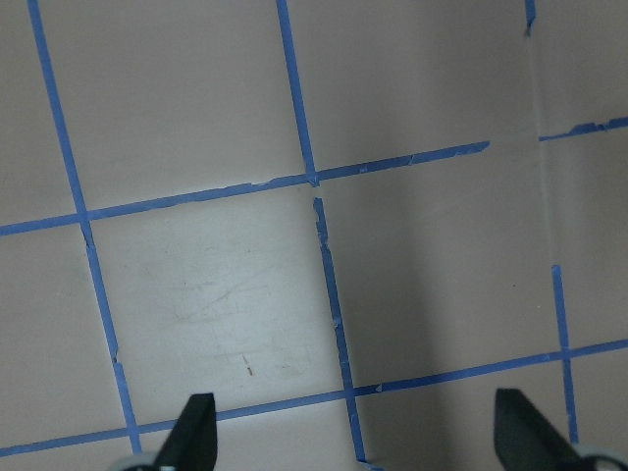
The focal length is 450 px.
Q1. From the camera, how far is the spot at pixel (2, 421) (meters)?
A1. Estimated at 0.497m.

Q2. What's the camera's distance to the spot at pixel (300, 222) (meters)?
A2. It's about 0.476m away.

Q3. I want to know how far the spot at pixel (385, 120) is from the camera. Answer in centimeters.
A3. I'd estimate 46.5cm.

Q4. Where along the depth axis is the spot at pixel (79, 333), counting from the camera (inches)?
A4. About 19.1in from the camera.

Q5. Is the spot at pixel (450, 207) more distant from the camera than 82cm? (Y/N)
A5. N

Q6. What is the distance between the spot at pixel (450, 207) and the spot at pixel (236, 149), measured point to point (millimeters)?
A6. Roughly 230mm.

